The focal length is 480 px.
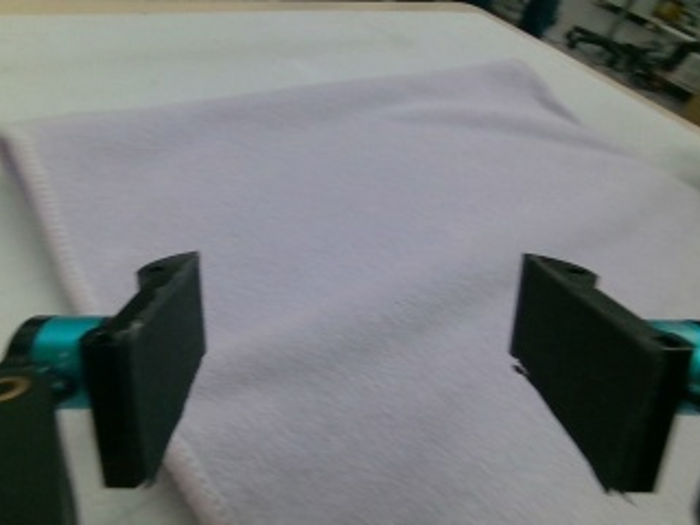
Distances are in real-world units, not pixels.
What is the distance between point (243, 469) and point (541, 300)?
8.8 cm

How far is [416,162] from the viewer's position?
0.882ft

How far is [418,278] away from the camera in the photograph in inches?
7.94

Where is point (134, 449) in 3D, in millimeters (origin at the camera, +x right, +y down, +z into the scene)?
(-32, 28, 68)

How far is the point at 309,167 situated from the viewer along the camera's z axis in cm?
23.7

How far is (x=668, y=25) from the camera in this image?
332.9cm

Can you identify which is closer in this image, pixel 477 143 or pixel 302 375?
pixel 302 375

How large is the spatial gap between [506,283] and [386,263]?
5.7 centimetres

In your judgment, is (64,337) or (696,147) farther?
(696,147)

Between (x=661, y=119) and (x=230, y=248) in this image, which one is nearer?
(x=230, y=248)

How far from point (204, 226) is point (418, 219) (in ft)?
0.333

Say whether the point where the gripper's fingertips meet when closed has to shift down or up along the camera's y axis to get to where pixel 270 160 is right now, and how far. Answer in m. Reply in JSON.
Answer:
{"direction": "up", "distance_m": 0.058}

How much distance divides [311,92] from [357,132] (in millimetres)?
45

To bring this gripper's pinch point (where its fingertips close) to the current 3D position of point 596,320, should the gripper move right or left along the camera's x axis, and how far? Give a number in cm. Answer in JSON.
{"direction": "right", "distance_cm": 3.9}

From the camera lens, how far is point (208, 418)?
0.133 m

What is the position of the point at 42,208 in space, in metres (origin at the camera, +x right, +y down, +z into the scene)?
(-0.113, -0.020, 0.166)

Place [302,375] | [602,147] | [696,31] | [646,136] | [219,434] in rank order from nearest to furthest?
[219,434] → [302,375] → [602,147] → [646,136] → [696,31]

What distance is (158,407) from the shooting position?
0.074 metres

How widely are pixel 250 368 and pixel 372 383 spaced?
0.041 m

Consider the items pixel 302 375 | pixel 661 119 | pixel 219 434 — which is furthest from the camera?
pixel 661 119

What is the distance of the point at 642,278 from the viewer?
252 mm

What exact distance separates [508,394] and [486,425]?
0.058ft

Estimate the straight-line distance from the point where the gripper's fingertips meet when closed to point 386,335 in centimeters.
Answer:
6.5

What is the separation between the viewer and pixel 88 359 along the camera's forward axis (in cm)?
6.5

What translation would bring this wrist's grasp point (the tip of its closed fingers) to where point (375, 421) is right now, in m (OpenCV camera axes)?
(0.007, 0.042, 0.035)

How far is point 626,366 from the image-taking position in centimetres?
7.3

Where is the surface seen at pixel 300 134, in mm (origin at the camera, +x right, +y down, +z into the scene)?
(-27, -70, 257)
